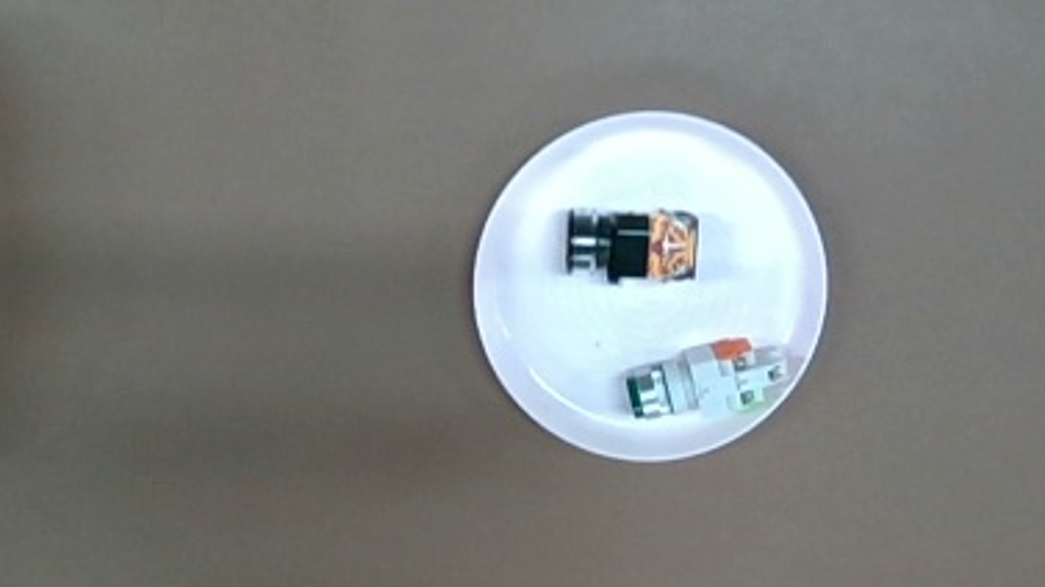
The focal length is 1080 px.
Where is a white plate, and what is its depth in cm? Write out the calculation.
Pixel: (564, 336)
Edge pixels: (475, 286), (824, 286)
Size in pixels = 824 − 475 = 349 px
Actual size ≈ 18.4 cm
Distance = focal length × actual size ÷ size in pixels = 1080 × 18.4 ÷ 349 = 56.9 cm
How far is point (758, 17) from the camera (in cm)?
54.9
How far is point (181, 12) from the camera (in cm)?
55.1
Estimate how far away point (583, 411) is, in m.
0.585
